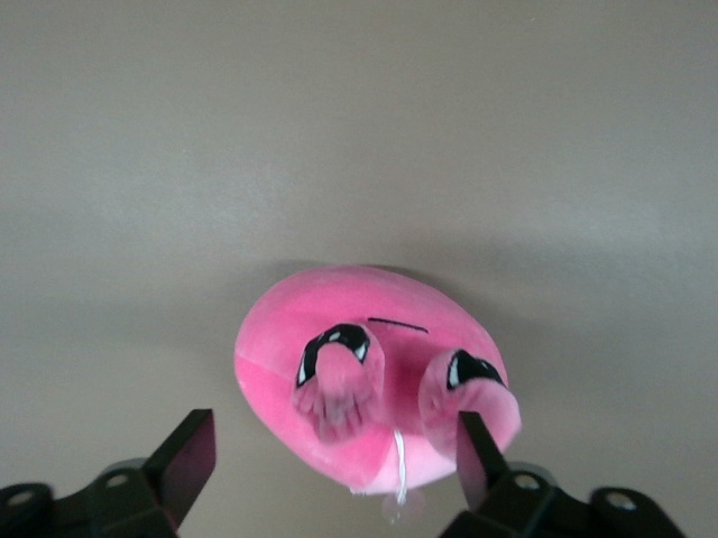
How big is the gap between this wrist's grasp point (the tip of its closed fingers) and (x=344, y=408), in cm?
3.8

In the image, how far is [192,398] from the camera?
37.1 cm

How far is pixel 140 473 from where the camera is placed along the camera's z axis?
11.2 cm

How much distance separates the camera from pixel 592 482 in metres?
0.39

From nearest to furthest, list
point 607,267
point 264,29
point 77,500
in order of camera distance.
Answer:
1. point 77,500
2. point 264,29
3. point 607,267

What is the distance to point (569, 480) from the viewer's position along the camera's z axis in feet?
1.26

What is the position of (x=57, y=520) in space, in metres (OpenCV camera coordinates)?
(-0.071, 0.058, 0.101)

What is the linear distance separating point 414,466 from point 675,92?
359 mm

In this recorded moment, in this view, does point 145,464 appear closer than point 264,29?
Yes

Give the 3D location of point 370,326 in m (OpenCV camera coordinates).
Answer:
(0.005, 0.030, 0.247)

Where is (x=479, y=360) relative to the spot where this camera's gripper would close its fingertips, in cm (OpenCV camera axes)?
(6.7, -2.1, 4.5)

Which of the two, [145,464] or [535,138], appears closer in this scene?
[145,464]

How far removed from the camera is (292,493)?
15.00 inches

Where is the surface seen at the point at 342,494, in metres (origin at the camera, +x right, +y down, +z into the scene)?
(-0.017, 0.195, 0.380)

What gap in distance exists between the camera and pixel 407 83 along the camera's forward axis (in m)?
0.35

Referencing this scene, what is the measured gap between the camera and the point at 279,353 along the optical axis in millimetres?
260

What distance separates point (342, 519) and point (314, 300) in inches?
9.29

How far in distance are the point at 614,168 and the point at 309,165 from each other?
0.25m

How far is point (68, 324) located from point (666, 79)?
534 mm

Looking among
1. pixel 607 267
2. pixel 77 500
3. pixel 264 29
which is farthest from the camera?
pixel 607 267

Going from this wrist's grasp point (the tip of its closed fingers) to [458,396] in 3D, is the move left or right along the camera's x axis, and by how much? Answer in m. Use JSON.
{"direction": "right", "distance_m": 0.054}

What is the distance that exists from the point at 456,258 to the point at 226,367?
0.704ft

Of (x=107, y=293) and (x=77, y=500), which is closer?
(x=77, y=500)

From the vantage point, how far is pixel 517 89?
0.35 metres

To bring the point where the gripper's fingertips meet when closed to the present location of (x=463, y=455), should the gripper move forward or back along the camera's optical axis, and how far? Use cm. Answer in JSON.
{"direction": "back", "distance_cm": 2.7}

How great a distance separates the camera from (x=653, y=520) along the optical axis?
9.0 centimetres

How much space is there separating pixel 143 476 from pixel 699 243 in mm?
432
